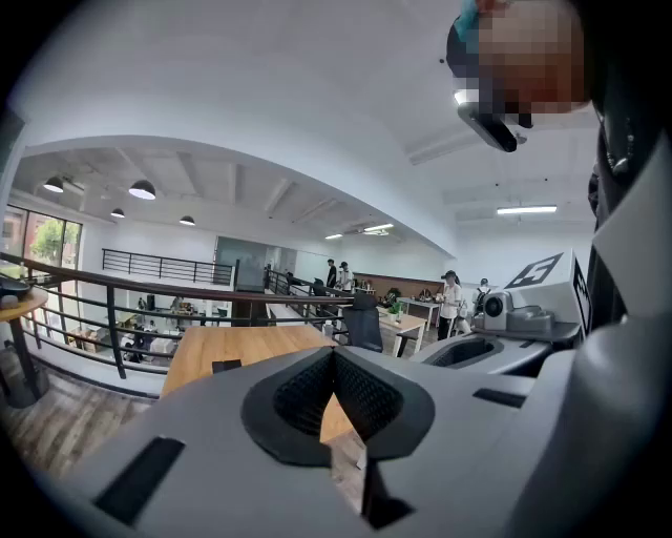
(1) How far does the surface at [189, 244] lie from the point of view of this shot?
Options: 2.79 metres | 4.91 metres
Solution: 4.91 metres
(2) How far is the wooden tabletop @ [236, 353] from where the picture was taken?
Options: 0.72 metres | 0.38 metres | 0.11 metres | 0.20 metres
Solution: 0.72 metres
(3) The surface at [228, 230] or the surface at [444, 245]: which one is farther away from the camera?
Options: the surface at [444, 245] | the surface at [228, 230]
Solution: the surface at [228, 230]
(4) depth of the surface at [403, 205]
Options: 2.19 metres | 4.64 metres
Solution: 2.19 metres
(5) the depth at the surface at [426, 290]?
Options: 2.38 metres | 4.27 metres | 1.33 metres | 0.74 metres
Solution: 4.27 metres
(6) Which is closer to where the photo was taken from, the surface at [269, 168] or the surface at [198, 340]?
Options: the surface at [269, 168] | the surface at [198, 340]
Solution: the surface at [198, 340]
